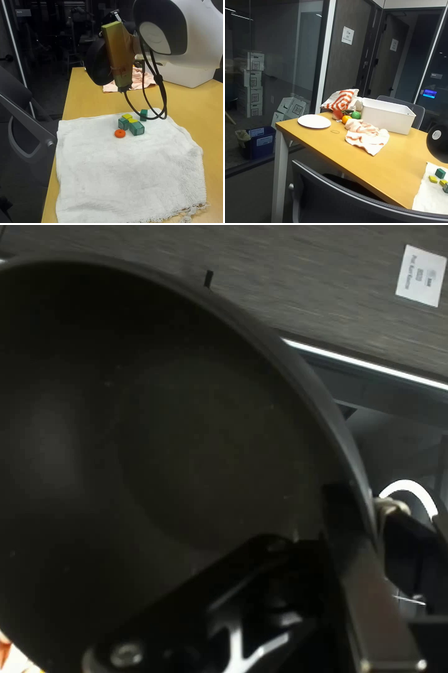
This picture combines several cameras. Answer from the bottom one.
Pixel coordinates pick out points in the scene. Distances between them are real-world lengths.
Prompt: Measure the straight-line distance from the point at (x=329, y=315) to the point at (x=378, y=349).
Response: 0.33 m

Prompt: Give the depth of the point at (x=220, y=612) relative to the camera.
Response: 0.09 m

Prompt: between the point at (x=354, y=268) and the point at (x=313, y=621) which is further from camera
Response: The point at (x=354, y=268)

Prompt: Which sits in front relative to the camera, the point at (x=239, y=619) or the point at (x=303, y=245)?
Response: The point at (x=239, y=619)

Prompt: Depth estimate for the point at (x=378, y=349), please.
Response: 2.40 m

